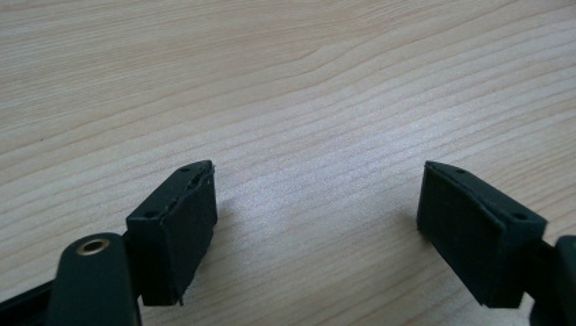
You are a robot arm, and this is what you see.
| depth of the point at (427, 135) | 121 millimeters |
| distance camera to the point at (444, 124) | 123 millimeters |
| camera range to the point at (95, 16) | 159 millimeters |
| extra depth of the point at (515, 63) over the point at (91, 200) | 35 millimeters |
| range offset the point at (538, 101) behind the point at (88, 201) | 23 millimeters |
| the point at (538, 101) → the point at (427, 135) length | 57 millimeters |
